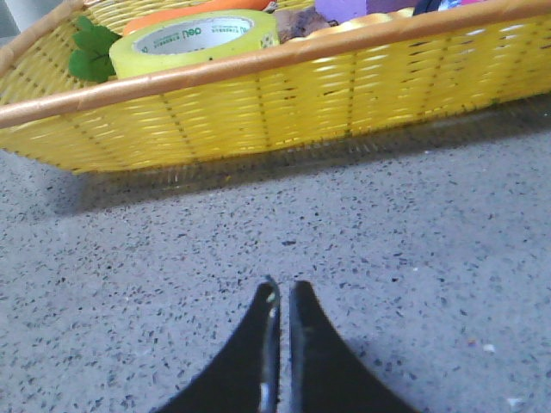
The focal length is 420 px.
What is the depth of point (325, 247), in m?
0.186
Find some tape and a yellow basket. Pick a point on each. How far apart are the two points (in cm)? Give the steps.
Tape: at (200, 38), depth ≈ 32.1 cm
Yellow basket: at (358, 81), depth ≈ 20.2 cm
Offset across the image ≈ 11.8 cm
Depth offset = 32.1 − 20.2 = 11.9 cm
Distance = √(offset across the image² + depth offset²) = √(11.8² + 11.9²) = 16.8 cm
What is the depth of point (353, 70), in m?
0.195
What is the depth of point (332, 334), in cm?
8.6
